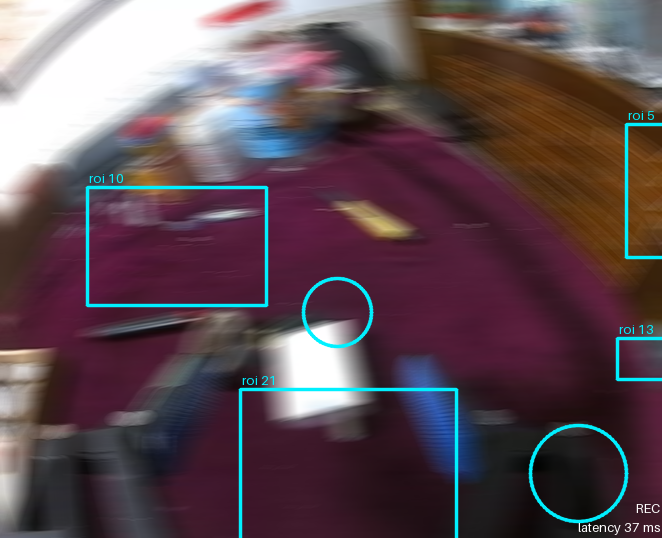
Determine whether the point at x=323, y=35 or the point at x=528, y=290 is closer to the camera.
point at x=528, y=290
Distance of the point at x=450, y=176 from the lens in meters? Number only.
0.261
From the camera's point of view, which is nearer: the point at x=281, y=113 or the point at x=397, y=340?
point at x=397, y=340
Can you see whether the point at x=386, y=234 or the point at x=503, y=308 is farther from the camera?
point at x=386, y=234
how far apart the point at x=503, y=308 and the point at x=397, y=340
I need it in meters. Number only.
0.082
